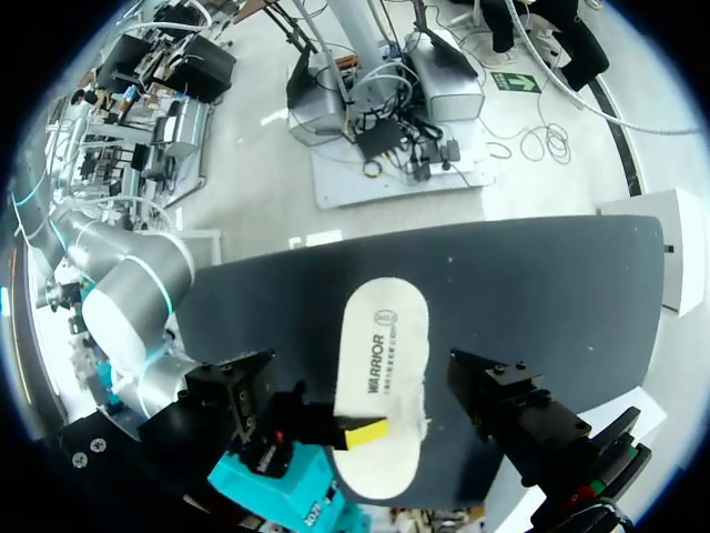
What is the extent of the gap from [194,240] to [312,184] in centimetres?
89.4

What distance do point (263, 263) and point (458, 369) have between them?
0.36 metres

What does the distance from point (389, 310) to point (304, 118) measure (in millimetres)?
911

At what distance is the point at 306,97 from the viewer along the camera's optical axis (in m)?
0.74

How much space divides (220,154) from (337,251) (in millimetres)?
1592

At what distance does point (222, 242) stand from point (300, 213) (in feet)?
2.10

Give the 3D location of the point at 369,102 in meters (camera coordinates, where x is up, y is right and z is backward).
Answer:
(0.782, 0.019, -0.854)

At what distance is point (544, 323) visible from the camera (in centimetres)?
26.3

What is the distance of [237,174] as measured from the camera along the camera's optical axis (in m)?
1.24

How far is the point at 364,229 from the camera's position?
1060 millimetres

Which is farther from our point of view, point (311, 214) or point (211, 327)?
point (311, 214)

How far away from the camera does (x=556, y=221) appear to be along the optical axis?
24.2cm

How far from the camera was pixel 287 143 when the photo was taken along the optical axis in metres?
1.12

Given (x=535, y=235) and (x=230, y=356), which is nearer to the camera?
(x=535, y=235)

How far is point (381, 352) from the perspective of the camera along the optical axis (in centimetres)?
17.4

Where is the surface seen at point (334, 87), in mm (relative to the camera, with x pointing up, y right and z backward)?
(747, -124, -704)

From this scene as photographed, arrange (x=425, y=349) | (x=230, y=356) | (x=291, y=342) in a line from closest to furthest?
(x=425, y=349) → (x=291, y=342) → (x=230, y=356)

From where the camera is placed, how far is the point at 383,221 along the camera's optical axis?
3.388ft

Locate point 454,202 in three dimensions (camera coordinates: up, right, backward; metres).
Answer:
(0.318, 0.388, -0.943)

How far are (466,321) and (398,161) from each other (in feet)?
2.67

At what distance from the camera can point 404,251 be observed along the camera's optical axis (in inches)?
12.07

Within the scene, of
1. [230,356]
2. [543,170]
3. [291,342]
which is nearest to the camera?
[291,342]
